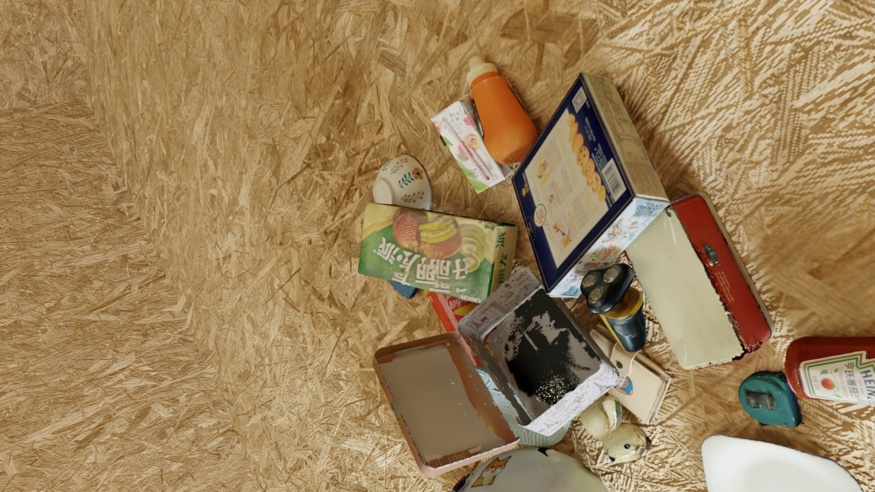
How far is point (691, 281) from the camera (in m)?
0.607
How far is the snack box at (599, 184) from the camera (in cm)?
70.2
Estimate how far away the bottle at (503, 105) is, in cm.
80.6
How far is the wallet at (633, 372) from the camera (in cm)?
78.7
